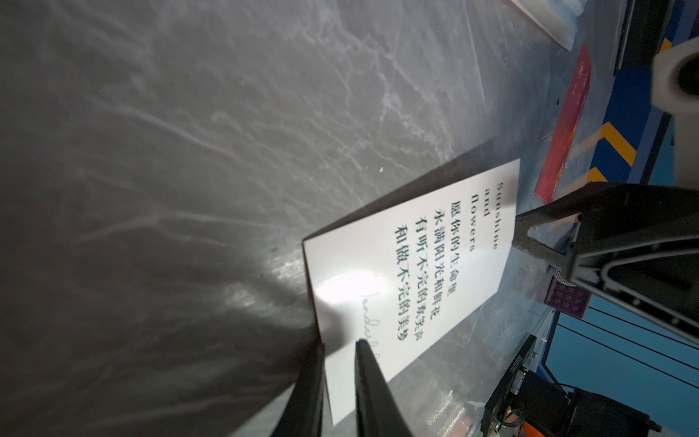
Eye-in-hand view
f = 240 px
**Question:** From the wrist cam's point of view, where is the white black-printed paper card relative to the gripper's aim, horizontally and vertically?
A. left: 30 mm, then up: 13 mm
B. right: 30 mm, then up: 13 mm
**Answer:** B

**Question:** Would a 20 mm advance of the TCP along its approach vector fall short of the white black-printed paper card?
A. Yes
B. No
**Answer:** A

